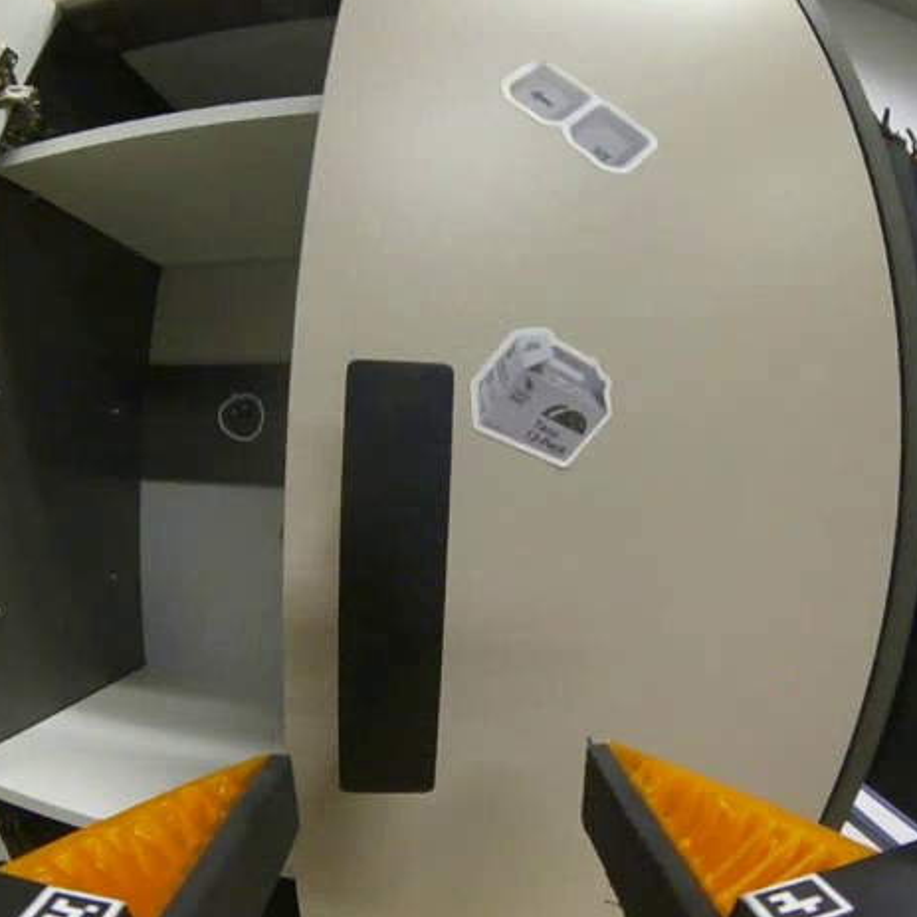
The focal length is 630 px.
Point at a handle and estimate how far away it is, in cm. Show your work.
Location: (397, 407)
Opposite edges: (340, 574), (444, 579)
Size in pixels = √((444 − 340)² + (579 − 574)²) = 104 px
True size ≈ 3.0 cm
Distance from the camera = focal length × true size ÷ size in pixels = 630 × 3.0 ÷ 104 = 18.2 cm
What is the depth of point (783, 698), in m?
0.211
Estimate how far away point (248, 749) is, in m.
0.411
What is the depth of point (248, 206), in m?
0.413
